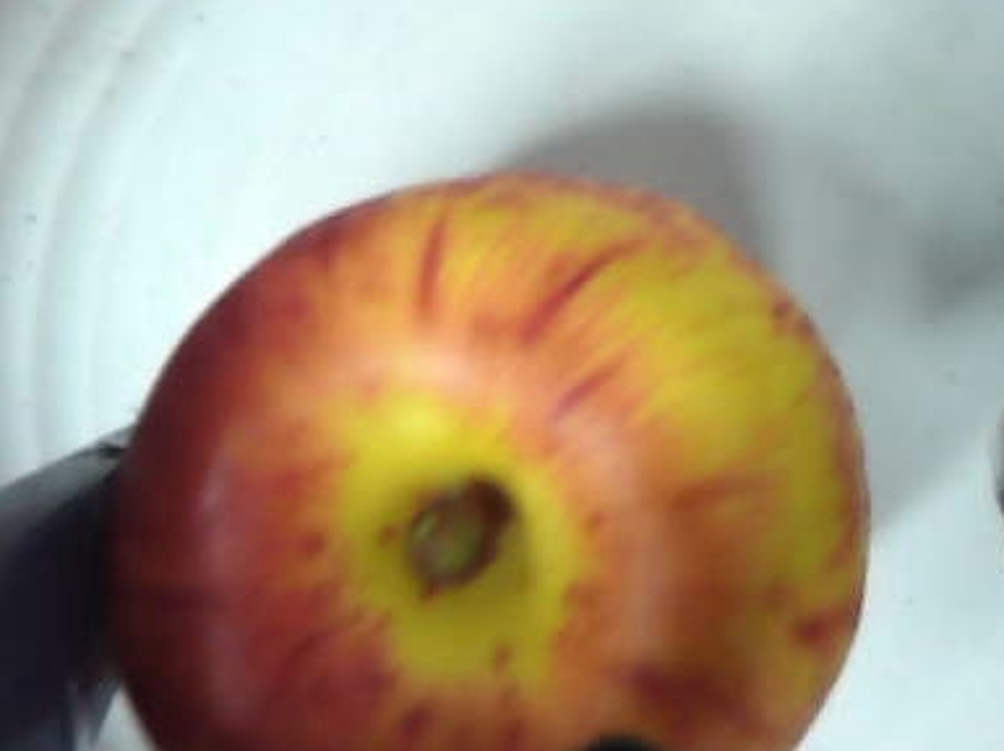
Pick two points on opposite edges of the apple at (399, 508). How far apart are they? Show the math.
Physical size ≈ 6.4 cm
Edges: (113, 508), (867, 508)
Size in pixels = 867 - 113 = 754 px
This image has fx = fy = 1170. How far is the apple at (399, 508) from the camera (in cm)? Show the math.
Depth = focal length * physical size / size in pixels = 1170 * 6.4 / 754 = 9.9 cm
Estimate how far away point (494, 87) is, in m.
0.148
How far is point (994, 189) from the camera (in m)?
0.144
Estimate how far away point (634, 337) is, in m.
0.092
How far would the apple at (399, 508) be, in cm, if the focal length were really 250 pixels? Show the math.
Depth = focal length * physical size / size in pixels = 250 * 6.4 / 754 = 2.1 cm
